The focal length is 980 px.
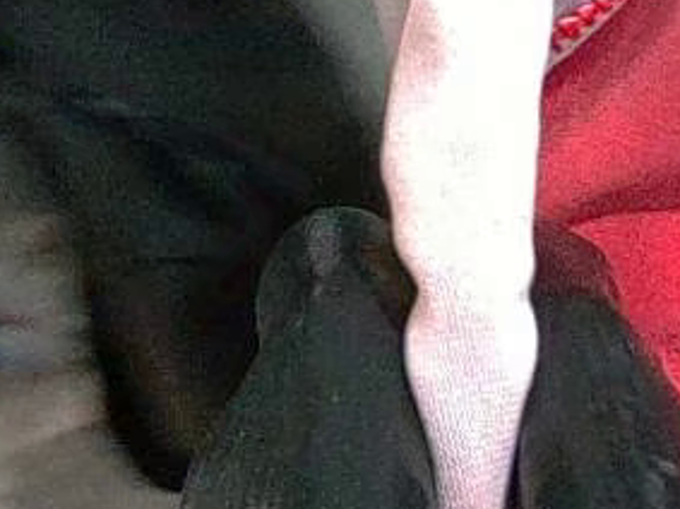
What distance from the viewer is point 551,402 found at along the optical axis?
65 millimetres

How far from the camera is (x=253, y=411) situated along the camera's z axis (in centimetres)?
6.7

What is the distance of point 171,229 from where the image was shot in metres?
0.31

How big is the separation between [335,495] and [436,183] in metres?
0.02

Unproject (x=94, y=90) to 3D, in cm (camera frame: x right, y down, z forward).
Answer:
(-7.8, -5.3, 31.0)

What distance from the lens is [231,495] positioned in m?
0.06

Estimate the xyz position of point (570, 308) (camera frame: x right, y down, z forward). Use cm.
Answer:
(1.7, 0.4, 7.0)

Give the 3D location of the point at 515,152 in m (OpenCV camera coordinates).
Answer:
(0.012, -0.007, 0.068)

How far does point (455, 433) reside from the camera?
0.217ft

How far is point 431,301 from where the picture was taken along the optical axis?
0.07 metres

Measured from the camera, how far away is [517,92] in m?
0.07

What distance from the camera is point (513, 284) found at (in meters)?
0.07

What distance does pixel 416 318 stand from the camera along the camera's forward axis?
0.223 feet

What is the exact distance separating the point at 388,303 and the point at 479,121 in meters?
0.01
